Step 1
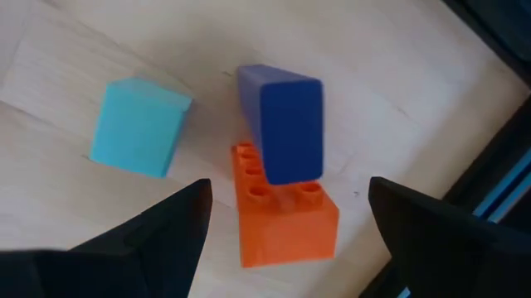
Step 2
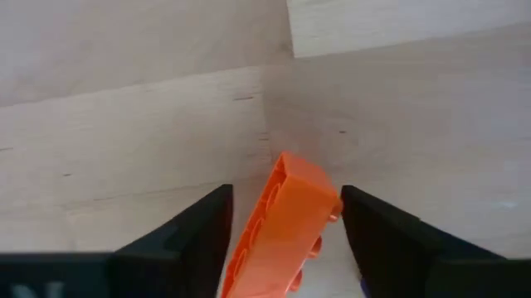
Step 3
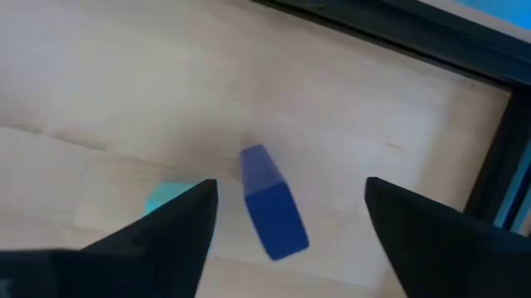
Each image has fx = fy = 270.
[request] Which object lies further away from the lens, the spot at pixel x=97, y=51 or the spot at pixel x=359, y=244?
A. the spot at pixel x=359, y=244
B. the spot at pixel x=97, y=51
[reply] A. the spot at pixel x=359, y=244
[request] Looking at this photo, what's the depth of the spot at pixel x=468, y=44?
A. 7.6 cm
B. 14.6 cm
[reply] B. 14.6 cm
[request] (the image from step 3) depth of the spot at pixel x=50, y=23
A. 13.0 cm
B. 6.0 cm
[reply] A. 13.0 cm
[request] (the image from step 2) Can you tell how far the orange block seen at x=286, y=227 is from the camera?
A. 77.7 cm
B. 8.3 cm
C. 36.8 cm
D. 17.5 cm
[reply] B. 8.3 cm
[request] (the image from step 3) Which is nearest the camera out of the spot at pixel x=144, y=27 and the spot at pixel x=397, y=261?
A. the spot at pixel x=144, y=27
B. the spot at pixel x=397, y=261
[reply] B. the spot at pixel x=397, y=261
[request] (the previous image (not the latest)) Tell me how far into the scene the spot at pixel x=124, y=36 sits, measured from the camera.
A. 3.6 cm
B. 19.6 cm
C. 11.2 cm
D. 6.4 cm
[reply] C. 11.2 cm
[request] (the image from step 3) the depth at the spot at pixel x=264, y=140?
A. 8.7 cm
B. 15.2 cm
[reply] B. 15.2 cm
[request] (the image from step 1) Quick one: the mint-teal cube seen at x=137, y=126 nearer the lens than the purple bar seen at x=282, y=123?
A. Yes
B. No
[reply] B. No
